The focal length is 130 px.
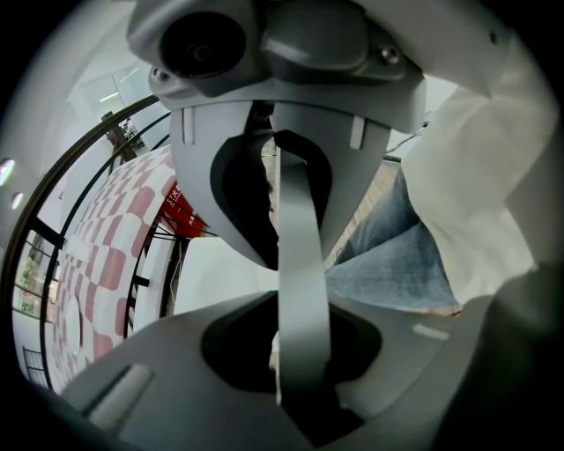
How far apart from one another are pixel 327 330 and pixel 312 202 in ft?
0.190

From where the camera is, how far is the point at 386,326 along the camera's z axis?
0.031 metres

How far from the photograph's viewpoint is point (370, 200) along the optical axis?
1160mm

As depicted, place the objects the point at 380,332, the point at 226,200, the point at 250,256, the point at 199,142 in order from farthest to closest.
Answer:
1. the point at 250,256
2. the point at 226,200
3. the point at 199,142
4. the point at 380,332

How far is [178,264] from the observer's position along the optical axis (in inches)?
33.81

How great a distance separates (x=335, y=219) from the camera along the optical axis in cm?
8.3

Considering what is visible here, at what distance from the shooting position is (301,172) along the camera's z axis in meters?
0.077

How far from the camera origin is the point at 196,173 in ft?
0.207

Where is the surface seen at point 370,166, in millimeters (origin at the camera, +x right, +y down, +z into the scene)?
(45, -31, 59)

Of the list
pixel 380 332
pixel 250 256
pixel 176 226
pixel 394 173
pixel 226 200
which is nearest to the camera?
pixel 380 332

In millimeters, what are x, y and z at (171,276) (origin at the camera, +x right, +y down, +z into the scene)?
(-878, 397, 798)

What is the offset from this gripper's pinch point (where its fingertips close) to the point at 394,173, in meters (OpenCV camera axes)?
(1.449, -0.735, 1.307)

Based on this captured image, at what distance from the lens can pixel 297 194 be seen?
0.224 feet

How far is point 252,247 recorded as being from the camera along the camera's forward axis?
97mm

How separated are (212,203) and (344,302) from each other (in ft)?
0.306

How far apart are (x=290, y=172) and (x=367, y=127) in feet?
0.157

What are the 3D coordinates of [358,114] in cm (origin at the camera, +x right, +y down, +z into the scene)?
(3.2, -4.9, 4.4)

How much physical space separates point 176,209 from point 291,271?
0.983 m

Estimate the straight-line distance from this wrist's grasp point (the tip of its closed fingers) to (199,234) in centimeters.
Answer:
110.0

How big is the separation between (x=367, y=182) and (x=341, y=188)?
0.62 inches

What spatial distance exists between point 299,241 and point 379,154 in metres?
0.060

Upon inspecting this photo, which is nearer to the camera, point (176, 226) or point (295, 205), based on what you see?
point (295, 205)

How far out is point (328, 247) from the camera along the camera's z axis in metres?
0.098

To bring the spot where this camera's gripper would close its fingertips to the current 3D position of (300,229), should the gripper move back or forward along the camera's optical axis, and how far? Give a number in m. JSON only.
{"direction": "back", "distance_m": 0.053}

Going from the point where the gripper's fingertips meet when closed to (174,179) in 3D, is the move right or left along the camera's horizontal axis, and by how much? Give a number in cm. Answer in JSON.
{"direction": "left", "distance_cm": 35.2}

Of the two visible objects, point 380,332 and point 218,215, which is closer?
point 380,332

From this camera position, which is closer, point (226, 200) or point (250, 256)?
point (226, 200)
